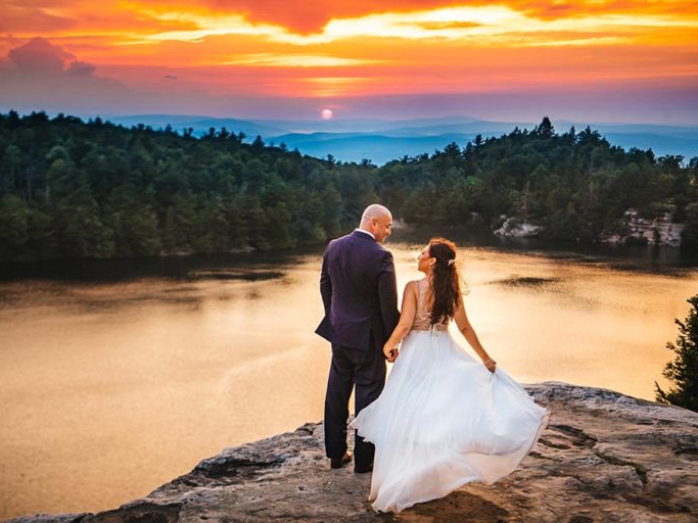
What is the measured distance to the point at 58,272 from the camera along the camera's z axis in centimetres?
4924

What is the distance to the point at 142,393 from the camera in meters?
24.3

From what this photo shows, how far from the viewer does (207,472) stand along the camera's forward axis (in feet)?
17.9

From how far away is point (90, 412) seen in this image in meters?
22.1

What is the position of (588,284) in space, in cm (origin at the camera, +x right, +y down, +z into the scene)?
(1532, 147, 4585)

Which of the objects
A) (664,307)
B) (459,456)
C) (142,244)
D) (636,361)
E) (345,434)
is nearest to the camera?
(459,456)

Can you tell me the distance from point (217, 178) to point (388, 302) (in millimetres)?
74797

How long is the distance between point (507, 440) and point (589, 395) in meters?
2.69

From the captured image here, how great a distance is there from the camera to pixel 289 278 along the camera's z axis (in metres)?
48.1

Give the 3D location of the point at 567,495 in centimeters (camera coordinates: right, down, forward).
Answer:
(132, 142, 432)

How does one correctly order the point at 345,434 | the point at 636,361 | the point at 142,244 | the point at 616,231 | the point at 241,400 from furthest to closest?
the point at 616,231, the point at 142,244, the point at 636,361, the point at 241,400, the point at 345,434

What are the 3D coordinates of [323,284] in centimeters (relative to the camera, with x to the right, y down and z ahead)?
(-18, 16, 495)

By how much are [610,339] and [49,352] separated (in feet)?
76.7

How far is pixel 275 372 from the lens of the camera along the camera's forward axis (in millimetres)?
25972

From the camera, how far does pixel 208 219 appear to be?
61.1m

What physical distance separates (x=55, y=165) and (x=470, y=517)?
227 ft

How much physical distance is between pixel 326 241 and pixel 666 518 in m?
66.2

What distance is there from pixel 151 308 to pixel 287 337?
33.2ft

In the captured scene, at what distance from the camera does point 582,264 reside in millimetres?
55908

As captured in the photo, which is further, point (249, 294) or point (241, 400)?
point (249, 294)

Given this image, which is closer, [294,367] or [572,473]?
[572,473]

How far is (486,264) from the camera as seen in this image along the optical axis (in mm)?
55718
